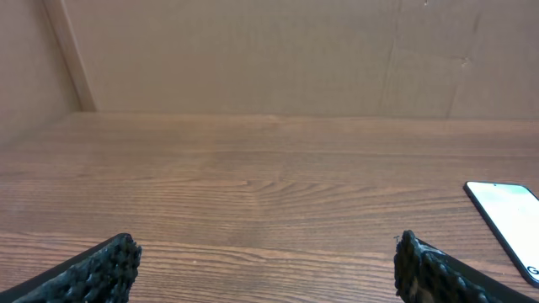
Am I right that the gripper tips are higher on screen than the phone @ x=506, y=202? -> No.
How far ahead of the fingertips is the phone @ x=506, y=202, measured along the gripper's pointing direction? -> Something like 20.9 centimetres.
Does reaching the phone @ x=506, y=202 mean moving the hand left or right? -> Going by the photo, right.
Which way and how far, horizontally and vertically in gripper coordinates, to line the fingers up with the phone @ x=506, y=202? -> Move the gripper 29.8 centimetres to the right and 13.5 centimetres down.
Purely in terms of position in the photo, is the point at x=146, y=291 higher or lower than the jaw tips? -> In the photo, the point at x=146, y=291 appears lower than the jaw tips.
